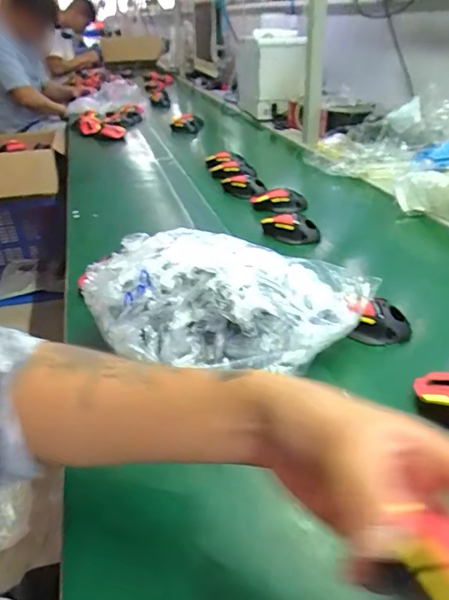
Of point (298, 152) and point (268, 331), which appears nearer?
point (268, 331)

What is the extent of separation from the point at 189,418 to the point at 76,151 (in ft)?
4.742

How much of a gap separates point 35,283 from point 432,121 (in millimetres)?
1717

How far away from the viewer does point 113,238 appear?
4.213ft

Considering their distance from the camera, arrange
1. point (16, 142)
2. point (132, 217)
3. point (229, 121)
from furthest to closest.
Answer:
point (16, 142)
point (229, 121)
point (132, 217)

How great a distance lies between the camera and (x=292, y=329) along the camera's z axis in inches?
19.58

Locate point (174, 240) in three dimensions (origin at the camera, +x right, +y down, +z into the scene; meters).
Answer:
(-0.068, -0.080, 0.594)

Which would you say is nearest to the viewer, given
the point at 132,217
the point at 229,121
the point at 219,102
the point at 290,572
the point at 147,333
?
the point at 290,572

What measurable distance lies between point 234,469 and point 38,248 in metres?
1.880

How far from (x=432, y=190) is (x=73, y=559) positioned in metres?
0.806

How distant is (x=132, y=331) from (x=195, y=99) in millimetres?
2048

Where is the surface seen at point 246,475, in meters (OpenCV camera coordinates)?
(0.020, 0.158, 0.399)

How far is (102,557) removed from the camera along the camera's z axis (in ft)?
1.211

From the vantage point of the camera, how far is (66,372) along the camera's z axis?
34.1 centimetres

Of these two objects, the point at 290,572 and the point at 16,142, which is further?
the point at 16,142

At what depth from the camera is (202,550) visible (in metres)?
0.367

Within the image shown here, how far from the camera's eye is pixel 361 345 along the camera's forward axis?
558 mm

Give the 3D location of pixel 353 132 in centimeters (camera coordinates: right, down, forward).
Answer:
(32.8, -42.4, 112.2)

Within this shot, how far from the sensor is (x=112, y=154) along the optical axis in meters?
1.425

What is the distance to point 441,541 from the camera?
0.187 meters

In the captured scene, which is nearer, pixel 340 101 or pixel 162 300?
pixel 162 300

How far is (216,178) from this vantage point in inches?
43.72

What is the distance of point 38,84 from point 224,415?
2042 millimetres
